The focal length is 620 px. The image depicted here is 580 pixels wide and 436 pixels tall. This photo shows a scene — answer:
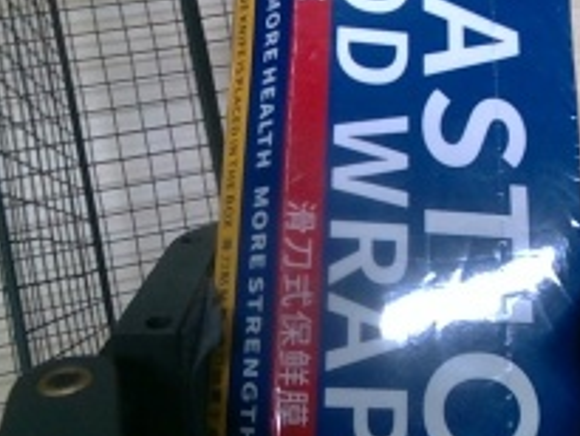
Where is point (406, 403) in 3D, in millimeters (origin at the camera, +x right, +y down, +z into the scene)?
(15, 23, 76)

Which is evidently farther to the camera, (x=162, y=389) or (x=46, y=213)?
(x=46, y=213)

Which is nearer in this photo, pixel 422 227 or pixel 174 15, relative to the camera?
pixel 422 227

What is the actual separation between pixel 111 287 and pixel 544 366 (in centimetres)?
29.0

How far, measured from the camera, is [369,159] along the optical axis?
85 mm

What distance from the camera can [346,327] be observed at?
0.258 feet

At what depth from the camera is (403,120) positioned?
3.41 inches

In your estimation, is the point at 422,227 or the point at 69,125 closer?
the point at 422,227

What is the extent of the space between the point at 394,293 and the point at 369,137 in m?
0.02

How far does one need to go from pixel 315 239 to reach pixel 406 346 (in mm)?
18

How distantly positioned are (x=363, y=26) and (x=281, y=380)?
51mm

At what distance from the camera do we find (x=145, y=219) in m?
0.34

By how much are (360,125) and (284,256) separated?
0.070ft

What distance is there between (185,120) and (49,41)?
0.270 feet

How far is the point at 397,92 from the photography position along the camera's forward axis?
0.288ft

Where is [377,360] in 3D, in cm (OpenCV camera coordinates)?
(1.1, 1.8, 7.8)

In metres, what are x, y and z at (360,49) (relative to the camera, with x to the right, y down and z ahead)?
(0.010, -0.024, 0.089)

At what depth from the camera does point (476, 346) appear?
0.08 meters

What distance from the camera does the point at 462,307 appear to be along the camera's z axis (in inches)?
3.16

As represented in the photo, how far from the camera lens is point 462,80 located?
8.9 centimetres

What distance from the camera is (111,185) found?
0.34 meters
